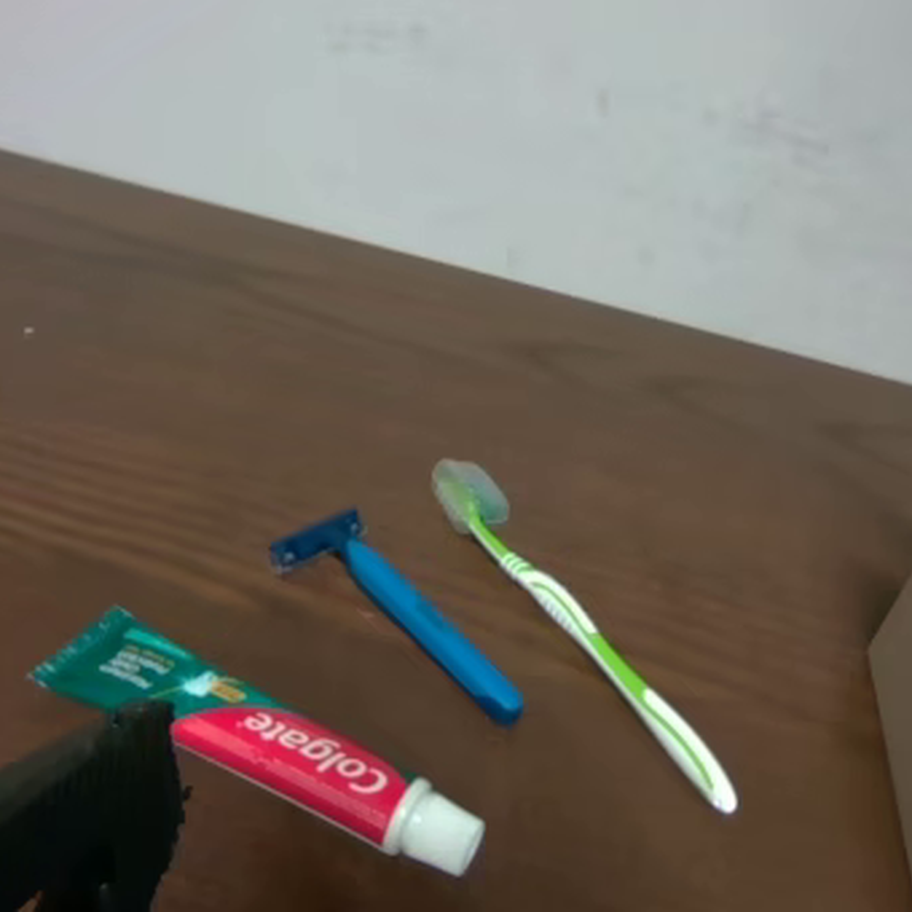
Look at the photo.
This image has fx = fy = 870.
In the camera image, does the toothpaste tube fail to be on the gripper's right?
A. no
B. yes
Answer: B
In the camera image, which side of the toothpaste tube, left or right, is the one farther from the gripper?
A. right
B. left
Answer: B
